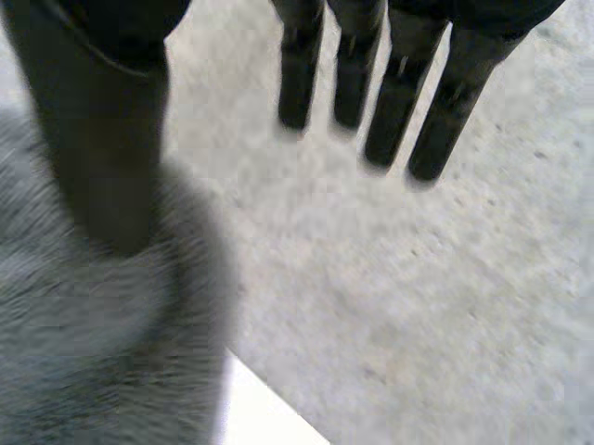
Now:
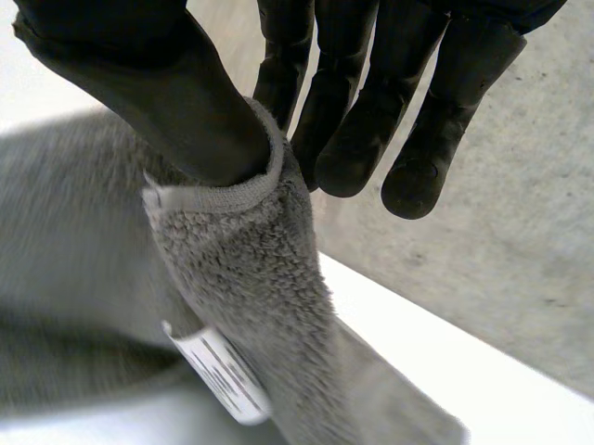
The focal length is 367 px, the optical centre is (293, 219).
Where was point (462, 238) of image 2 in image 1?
[293, 278]
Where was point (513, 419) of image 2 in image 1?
out of view
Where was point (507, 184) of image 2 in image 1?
[354, 225]
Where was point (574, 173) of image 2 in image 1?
[423, 229]
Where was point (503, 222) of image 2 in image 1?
[341, 268]
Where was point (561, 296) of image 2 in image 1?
[383, 369]
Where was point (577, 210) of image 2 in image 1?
[418, 273]
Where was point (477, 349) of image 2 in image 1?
[273, 418]
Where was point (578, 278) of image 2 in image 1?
[404, 351]
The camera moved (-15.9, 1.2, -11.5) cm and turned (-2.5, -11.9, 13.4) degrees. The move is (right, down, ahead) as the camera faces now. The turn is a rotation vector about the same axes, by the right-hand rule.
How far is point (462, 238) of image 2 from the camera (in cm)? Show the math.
In image 1: (293, 278)
Lens distortion: small
Without the rotation = (293, 278) rotated by (2.5, 11.9, -13.4) degrees = (382, 252)
Parallax in x = 382 - 462 = -80 px
Pixels from centre = 382 - 293 = 89 px
Depth = (focal length * move right - pixels from centre * move ahead) / parallax = (367 * (-15.9) - 89 * (-11.5)) / (-80) = (-5835.3 - (-1023.5)) / (-80) = -4811.8 / (-80) = 60.1 cm
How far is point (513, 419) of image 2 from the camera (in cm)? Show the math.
In image 1: out of view, so can't triangulate
Depth by eye ≈ 40.1 cm
